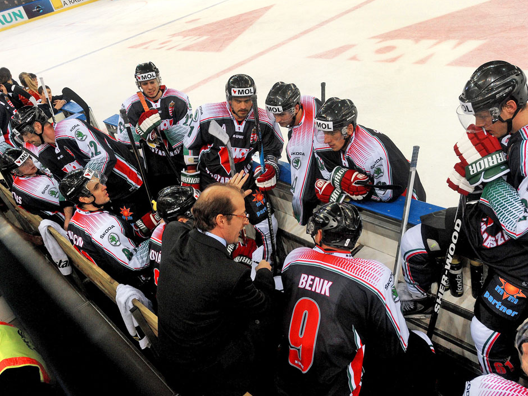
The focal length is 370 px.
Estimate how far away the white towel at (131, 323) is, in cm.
214.5
